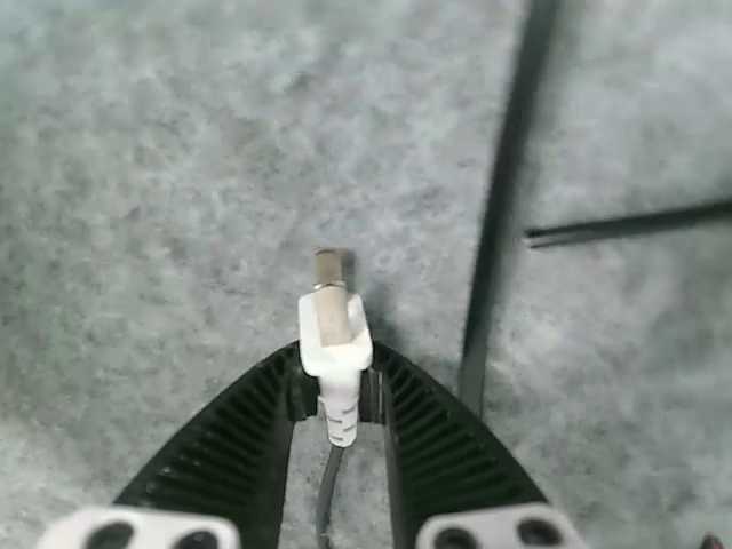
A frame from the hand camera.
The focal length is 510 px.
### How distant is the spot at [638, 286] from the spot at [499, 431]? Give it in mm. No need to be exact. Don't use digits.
Fifty millimetres.

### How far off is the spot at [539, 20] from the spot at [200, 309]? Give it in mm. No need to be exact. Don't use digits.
Ninety-nine millimetres.

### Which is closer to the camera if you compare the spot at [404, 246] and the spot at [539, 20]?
The spot at [539, 20].

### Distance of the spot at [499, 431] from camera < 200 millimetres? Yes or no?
Yes.

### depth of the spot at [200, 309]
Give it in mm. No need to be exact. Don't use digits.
One hundred thirty-one millimetres.

